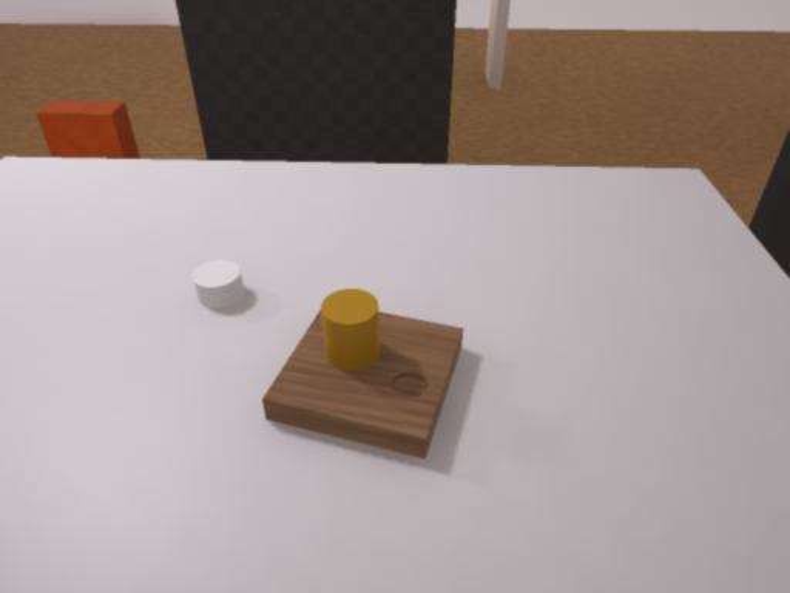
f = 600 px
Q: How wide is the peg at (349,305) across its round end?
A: ~4.3 centimeters
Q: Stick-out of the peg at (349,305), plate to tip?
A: ~4.7 centimeters
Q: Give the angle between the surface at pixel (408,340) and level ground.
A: ~0°
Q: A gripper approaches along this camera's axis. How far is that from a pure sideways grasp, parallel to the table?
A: ~37°
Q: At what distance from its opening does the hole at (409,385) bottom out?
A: ~0.3 centimeters
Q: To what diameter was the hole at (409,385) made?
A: ~2.7 centimeters
